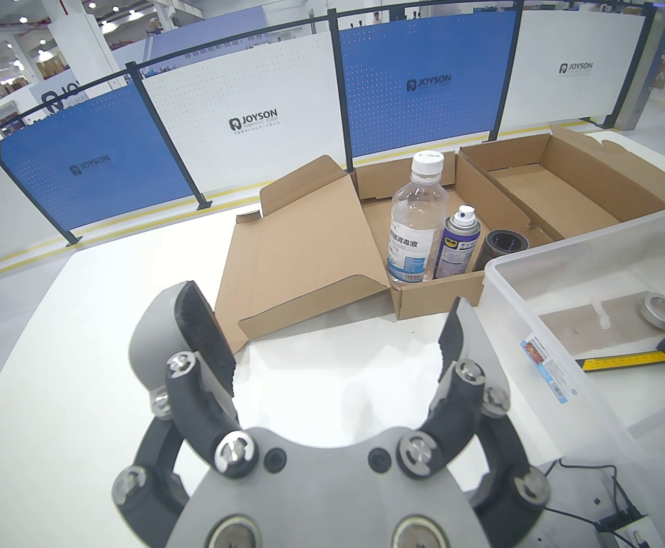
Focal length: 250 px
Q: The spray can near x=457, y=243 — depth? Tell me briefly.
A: Looking through the camera, the spray can near x=457, y=243 is about 30.6 centimetres away.
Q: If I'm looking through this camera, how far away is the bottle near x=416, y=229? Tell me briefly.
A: From the viewpoint of this photo, the bottle near x=416, y=229 is 27.7 centimetres away.
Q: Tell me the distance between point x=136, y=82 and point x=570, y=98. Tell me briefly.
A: The Euclidean distance from point x=136, y=82 to point x=570, y=98 measures 378.4 centimetres.
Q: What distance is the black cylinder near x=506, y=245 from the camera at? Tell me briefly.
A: From where the picture was taken, the black cylinder near x=506, y=245 is about 31.9 centimetres away.
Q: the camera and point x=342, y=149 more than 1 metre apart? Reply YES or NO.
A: YES
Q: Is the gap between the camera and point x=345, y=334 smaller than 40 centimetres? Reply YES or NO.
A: YES
